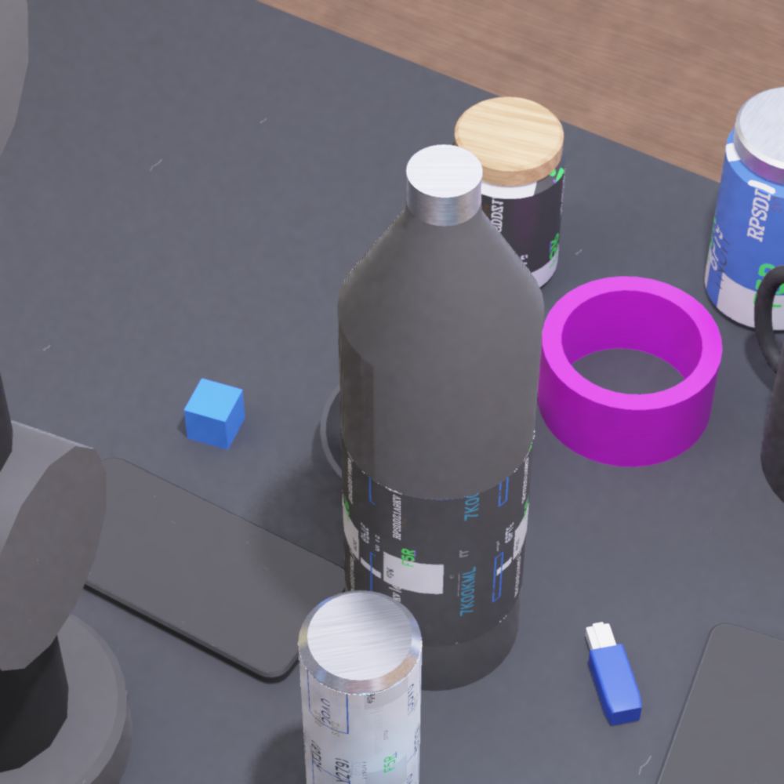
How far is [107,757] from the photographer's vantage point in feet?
3.199

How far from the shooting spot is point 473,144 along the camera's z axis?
1.143 metres

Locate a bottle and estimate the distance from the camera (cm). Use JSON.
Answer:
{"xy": [441, 419], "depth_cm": 87.7}

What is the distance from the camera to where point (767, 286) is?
3.637 feet

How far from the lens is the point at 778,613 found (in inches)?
42.00

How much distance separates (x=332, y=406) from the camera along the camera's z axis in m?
1.118

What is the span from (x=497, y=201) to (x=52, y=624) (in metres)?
0.385

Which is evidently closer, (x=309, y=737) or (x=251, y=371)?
(x=309, y=737)

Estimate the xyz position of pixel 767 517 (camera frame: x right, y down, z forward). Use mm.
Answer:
(199, 67, 1107)

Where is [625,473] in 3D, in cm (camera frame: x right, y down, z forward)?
(12.6, 4.4, 112.6)

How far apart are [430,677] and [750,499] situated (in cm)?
21.0

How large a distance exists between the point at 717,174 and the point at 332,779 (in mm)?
1498

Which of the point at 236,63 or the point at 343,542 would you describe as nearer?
the point at 343,542

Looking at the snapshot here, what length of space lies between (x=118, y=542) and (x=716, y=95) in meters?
1.486

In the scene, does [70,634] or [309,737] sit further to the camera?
[70,634]

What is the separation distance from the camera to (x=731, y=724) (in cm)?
101.4

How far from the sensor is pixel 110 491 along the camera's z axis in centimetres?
110.8

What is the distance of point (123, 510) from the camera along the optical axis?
43.27 inches
